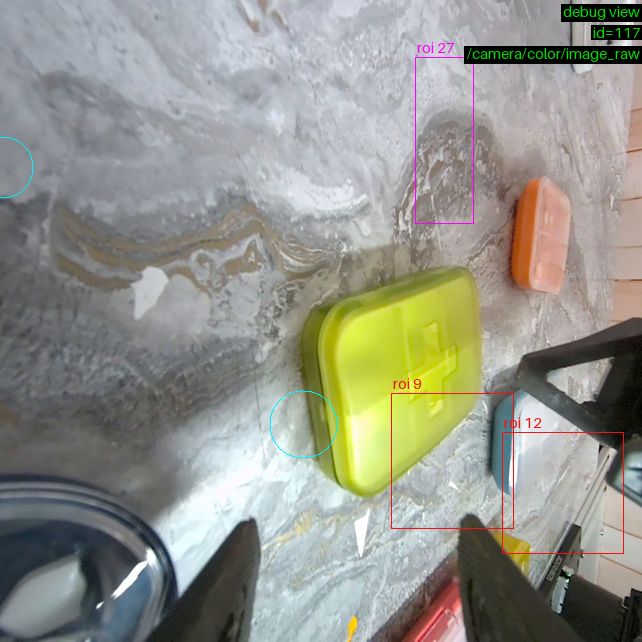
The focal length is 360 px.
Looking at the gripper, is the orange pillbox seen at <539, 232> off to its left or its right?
right
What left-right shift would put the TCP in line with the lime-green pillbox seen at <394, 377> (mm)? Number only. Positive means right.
+13
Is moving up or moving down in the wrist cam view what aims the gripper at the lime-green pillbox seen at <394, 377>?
up
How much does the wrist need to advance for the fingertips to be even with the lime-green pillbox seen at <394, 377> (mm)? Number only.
48
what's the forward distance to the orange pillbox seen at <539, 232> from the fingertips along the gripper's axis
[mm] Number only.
173
